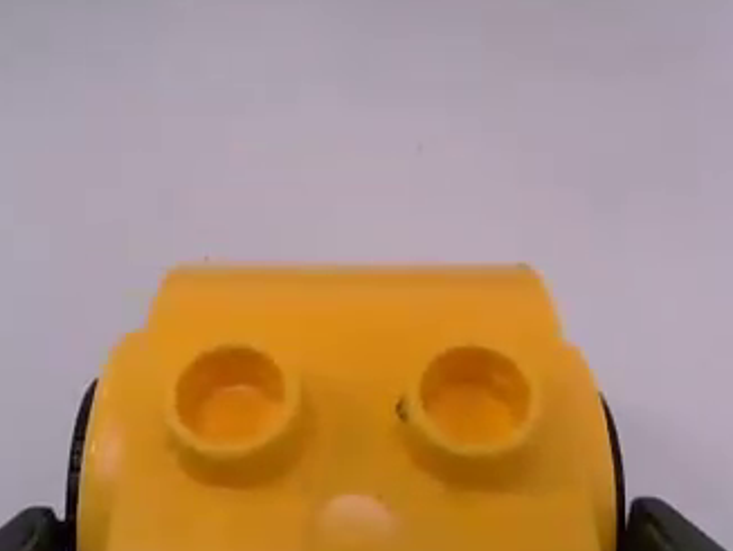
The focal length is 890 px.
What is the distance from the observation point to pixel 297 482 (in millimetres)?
82

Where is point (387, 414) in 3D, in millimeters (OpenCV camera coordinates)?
(2, 13, 87)

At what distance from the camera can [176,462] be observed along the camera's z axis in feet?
0.273

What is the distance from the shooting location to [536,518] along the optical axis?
0.270ft

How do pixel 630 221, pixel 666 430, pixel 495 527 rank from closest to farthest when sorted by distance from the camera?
pixel 495 527
pixel 666 430
pixel 630 221

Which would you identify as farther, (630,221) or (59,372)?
(630,221)

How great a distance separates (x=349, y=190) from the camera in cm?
15.9

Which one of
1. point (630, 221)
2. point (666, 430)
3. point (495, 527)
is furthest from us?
point (630, 221)

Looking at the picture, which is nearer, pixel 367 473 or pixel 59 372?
pixel 367 473

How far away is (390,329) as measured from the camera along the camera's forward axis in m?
0.093

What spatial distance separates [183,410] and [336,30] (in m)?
0.123

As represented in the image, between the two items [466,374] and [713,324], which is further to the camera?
[713,324]

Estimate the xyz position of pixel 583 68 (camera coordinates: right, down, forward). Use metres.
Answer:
(0.045, -0.043, 0.183)

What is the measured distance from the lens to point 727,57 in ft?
0.615

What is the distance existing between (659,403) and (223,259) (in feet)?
0.238

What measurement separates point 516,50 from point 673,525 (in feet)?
0.401

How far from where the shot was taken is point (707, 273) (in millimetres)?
150

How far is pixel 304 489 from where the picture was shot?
0.082 metres

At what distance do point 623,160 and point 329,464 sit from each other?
0.105 m

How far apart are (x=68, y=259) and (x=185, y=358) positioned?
69 mm

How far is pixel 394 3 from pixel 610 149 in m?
0.061

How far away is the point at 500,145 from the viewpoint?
0.550ft

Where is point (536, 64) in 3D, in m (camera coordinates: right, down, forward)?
(0.035, -0.044, 0.183)
